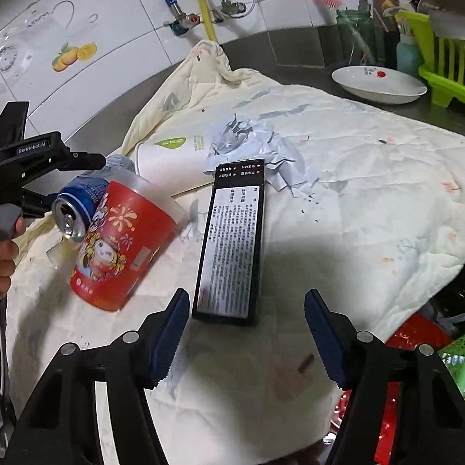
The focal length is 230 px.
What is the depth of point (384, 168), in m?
0.192
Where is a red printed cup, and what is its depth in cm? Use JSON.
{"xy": [123, 250], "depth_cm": 16.8}
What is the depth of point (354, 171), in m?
0.200
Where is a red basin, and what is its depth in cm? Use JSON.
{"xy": [405, 339], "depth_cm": 31.7}
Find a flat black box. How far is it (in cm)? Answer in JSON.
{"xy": [234, 239], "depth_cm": 16.1}
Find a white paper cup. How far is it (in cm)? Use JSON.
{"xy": [168, 158], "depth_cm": 20.8}
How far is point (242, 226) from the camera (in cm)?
16.3
